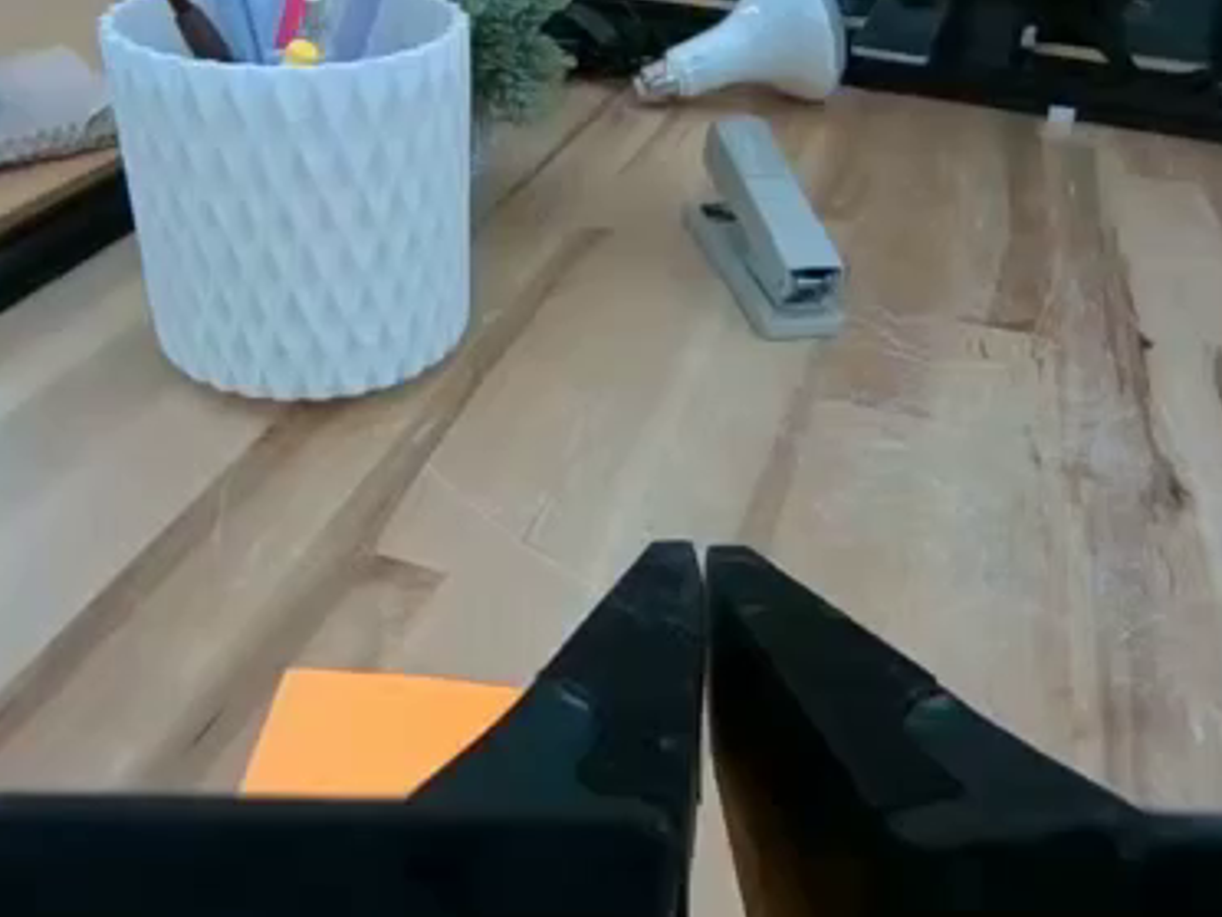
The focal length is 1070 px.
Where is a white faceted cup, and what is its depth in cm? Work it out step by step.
Position in the image: (294, 165)
Edges: (133, 197), (468, 188)
Span in pixels = √((468 − 133)² + (197 − 188)²) = 335 px
True span ≈ 10.9 cm
Distance from the camera = focal length × true span ÷ span in pixels = 1070 × 10.9 ÷ 335 = 34.8 cm
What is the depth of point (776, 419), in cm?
38.4
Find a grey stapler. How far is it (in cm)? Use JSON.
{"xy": [763, 235], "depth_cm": 43.3}
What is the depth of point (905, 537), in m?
0.335
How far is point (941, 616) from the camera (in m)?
0.307
